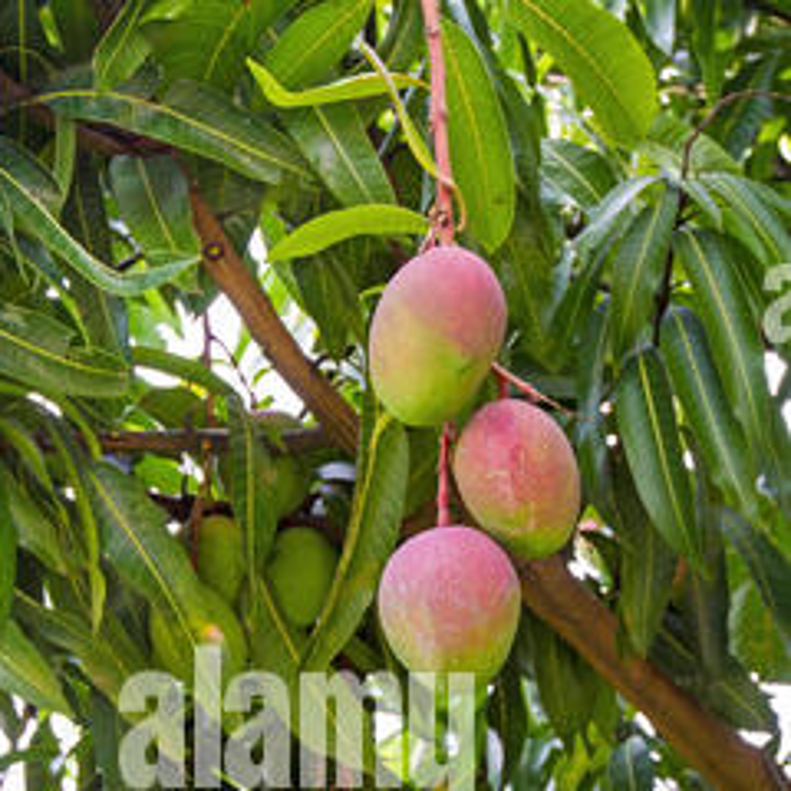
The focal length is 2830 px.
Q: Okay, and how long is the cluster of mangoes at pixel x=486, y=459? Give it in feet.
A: I'd guess 0.7 ft.
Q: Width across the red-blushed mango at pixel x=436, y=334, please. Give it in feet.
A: Best guess: 0.2 ft.
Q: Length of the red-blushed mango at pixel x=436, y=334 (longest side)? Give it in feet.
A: Around 0.3 ft long.
